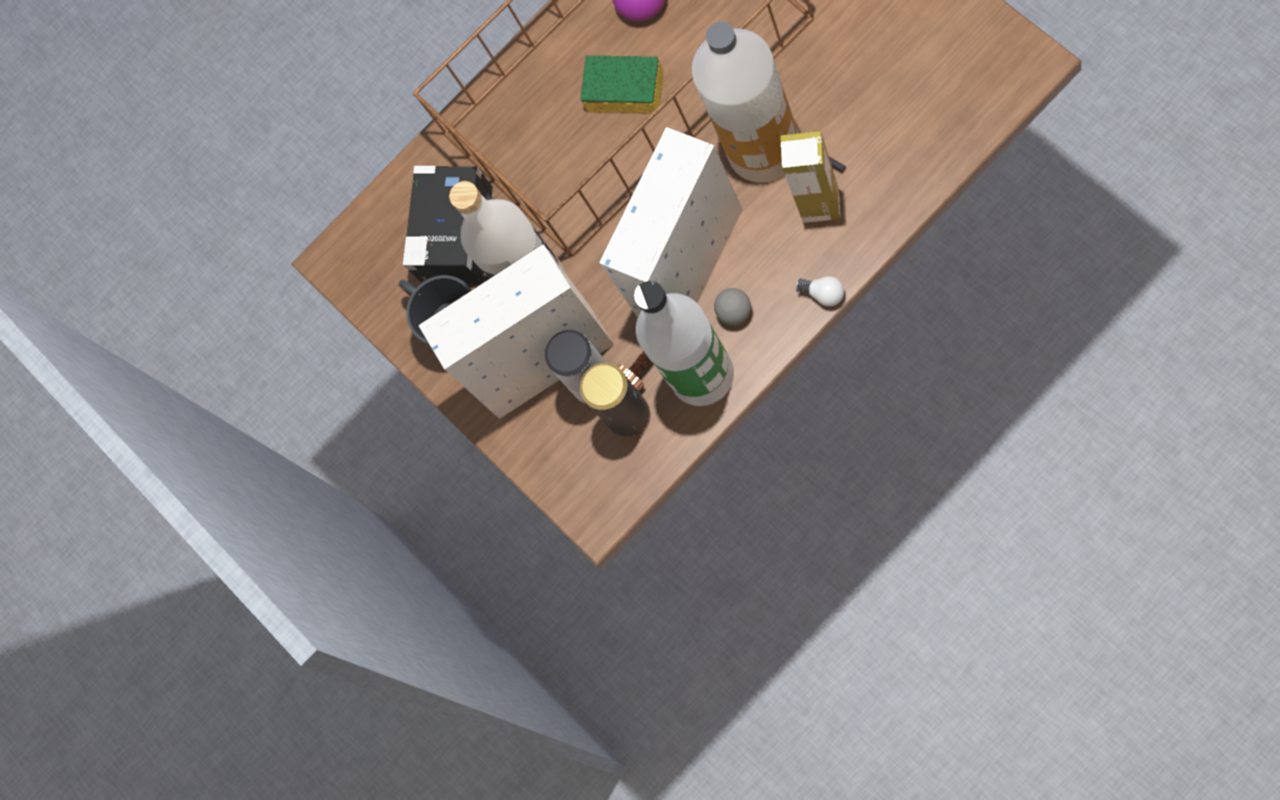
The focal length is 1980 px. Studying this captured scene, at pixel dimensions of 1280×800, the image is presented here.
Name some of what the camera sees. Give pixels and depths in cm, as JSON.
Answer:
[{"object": "can", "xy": [615, 399], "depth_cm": 215.2}, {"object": "box", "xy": [440, 224], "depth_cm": 232.2}]

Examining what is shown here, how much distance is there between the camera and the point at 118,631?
3257mm

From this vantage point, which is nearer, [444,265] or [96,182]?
[444,265]

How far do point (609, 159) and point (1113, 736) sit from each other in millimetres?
1241

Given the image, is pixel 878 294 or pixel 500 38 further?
pixel 500 38

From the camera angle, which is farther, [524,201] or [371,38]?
[371,38]

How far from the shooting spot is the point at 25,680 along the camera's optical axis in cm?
326.9

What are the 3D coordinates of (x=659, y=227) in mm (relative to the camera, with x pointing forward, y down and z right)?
(2121, -185, 21)

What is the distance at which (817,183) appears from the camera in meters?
2.184

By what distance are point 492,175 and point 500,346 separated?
31.9 cm

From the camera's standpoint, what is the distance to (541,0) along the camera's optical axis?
11.136ft

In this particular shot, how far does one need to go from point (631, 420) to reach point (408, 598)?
530 mm

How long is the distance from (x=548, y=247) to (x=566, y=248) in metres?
0.051

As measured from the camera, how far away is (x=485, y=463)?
3.200 metres

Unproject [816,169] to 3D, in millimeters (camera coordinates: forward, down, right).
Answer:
(2144, -250, 191)

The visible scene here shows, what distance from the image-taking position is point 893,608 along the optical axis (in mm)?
3005

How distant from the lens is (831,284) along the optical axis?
2.241 metres

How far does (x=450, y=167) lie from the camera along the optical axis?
7.671 ft
